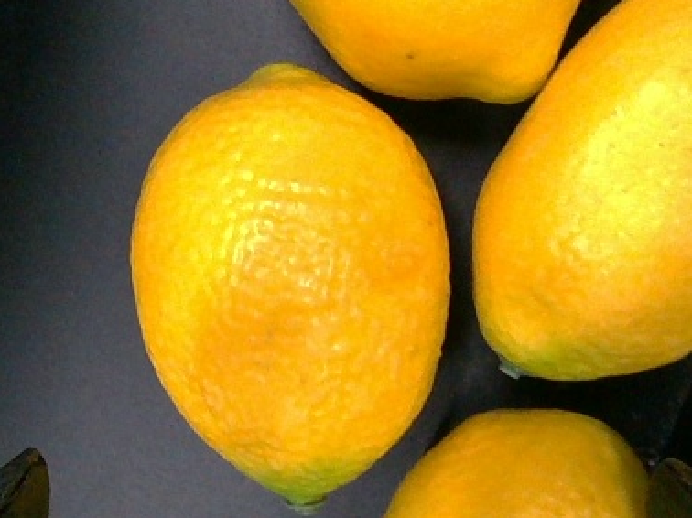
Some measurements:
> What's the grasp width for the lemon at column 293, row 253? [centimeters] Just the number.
6.9
